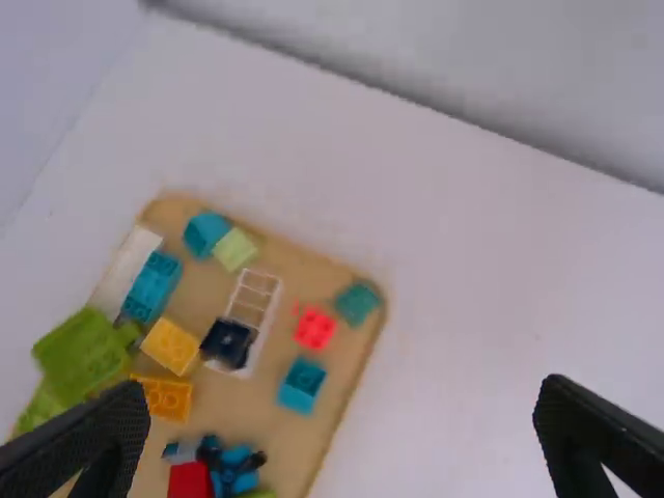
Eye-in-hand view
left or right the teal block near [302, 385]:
Left.
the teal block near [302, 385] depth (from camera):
348 millimeters.
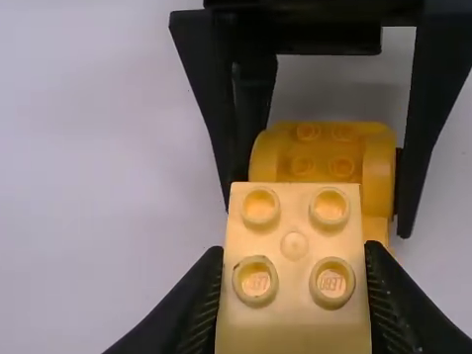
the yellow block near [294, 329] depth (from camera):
78 millimeters.
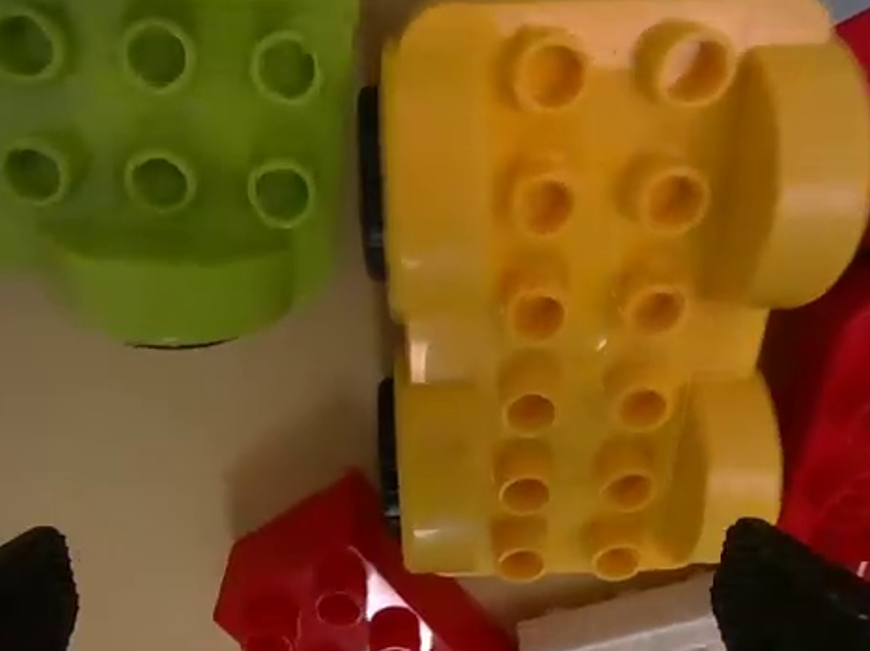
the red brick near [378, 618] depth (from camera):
135 millimeters.
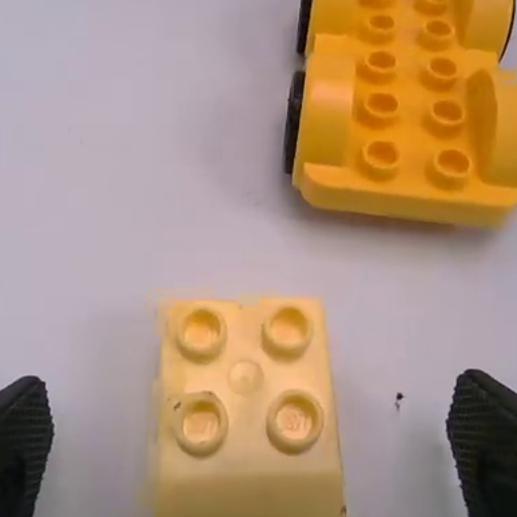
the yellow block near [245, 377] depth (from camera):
93 millimeters.
